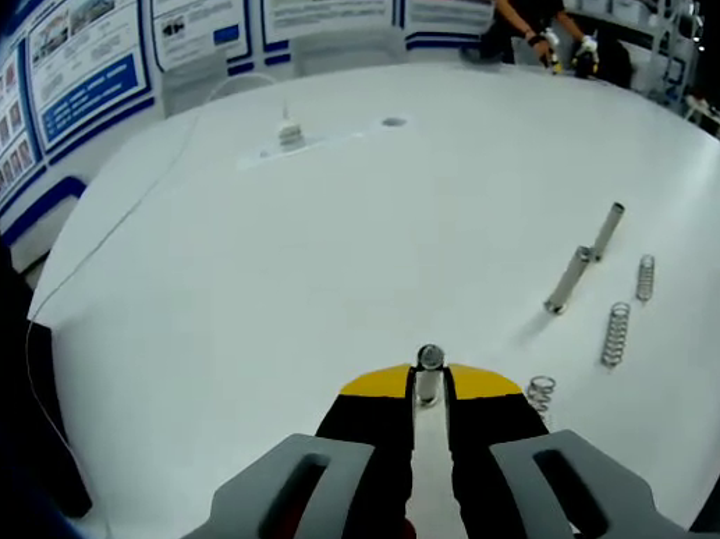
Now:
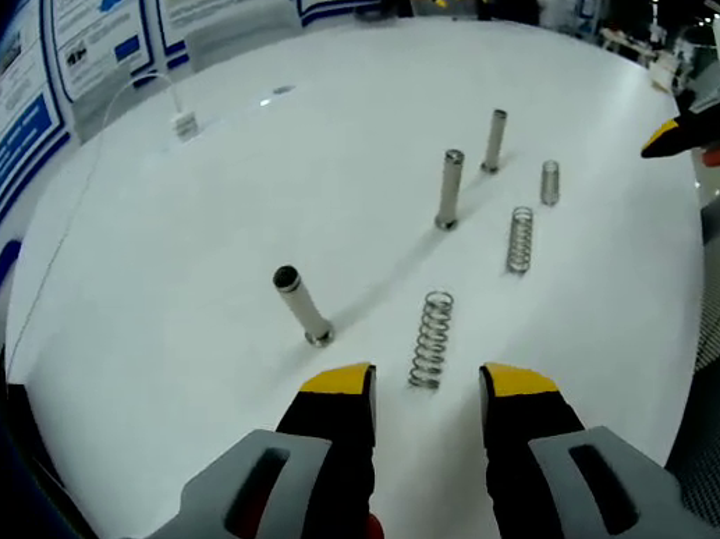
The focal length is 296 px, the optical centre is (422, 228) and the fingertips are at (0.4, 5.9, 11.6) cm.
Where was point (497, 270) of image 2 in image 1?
[592, 360]
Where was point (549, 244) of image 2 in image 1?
[639, 340]
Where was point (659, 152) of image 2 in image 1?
out of view
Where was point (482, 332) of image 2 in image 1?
[572, 416]
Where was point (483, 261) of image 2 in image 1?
[582, 349]
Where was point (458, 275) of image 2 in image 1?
[559, 360]
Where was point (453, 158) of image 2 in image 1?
[582, 255]
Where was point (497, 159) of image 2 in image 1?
[604, 248]
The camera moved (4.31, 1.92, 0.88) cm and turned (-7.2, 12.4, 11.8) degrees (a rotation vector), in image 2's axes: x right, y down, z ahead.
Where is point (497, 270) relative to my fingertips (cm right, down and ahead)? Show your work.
Match in image 1: (592, 360)
Lens distortion: too large to triangulate
Estimated depth ≈ 18.5 cm
Right of the camera ≈ 4.9 cm
Down from the camera ≈ 2.7 cm
From the fingertips = (right, down, depth) − fingertips = (4.9, 2.7, 18.5) − (0.4, 5.9, 11.6) = (4.5, -3.2, 6.9) cm
Between the fingers? no
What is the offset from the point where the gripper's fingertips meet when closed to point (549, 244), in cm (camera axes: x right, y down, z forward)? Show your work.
Match in image 1: (639, 340)
Lens distortion: too large to triangulate
Estimated depth ≈ 20.2 cm
Right of the camera ≈ 9.3 cm
Down from the camera ≈ 1.2 cm
From the fingertips = (right, down, depth) − fingertips = (9.3, 1.2, 20.2) − (0.4, 5.9, 11.6) = (8.9, -4.7, 8.6) cm
Between the fingers? no
